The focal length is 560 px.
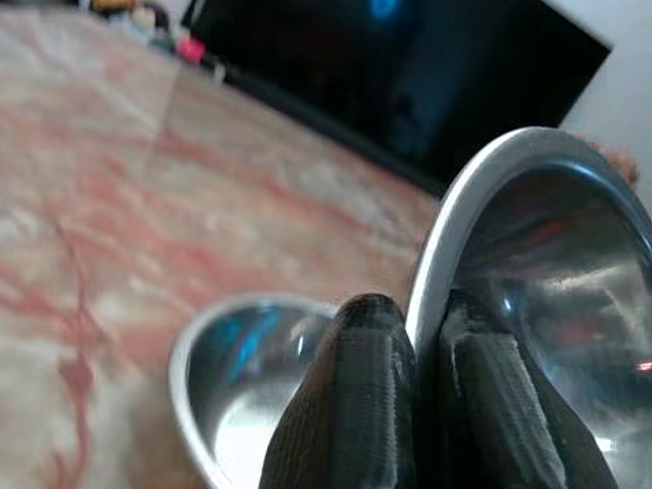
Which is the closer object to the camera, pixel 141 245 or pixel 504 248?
pixel 504 248

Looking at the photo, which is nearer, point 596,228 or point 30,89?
point 596,228

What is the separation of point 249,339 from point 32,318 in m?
0.11

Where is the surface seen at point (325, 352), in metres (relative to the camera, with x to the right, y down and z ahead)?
(0.000, 0.014, 0.072)

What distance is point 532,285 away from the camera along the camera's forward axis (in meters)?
0.16

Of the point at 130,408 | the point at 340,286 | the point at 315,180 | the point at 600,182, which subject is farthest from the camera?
the point at 315,180

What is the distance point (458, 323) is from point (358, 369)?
2.1 cm

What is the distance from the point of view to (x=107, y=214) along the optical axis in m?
0.42

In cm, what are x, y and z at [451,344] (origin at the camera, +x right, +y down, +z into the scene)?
(1.7, 1.4, 7.6)

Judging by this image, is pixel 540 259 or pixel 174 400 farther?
pixel 174 400

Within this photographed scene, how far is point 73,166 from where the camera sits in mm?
455

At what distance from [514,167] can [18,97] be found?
0.52 metres

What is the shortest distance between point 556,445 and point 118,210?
1.364 feet

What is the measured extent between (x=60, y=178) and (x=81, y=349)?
18.4 centimetres

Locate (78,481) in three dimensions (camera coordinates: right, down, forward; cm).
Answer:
(-10.0, 9.6, 22.9)

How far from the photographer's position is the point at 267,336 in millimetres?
316

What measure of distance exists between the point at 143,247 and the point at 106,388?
5.71 inches

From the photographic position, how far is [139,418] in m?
0.27

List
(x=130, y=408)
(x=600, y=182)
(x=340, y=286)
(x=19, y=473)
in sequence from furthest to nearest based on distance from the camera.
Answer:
(x=340, y=286) → (x=130, y=408) → (x=19, y=473) → (x=600, y=182)

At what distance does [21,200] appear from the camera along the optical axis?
38.0 cm

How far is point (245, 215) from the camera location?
53.4 centimetres

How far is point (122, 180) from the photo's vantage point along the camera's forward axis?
0.48 meters

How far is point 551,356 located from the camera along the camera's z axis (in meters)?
0.16
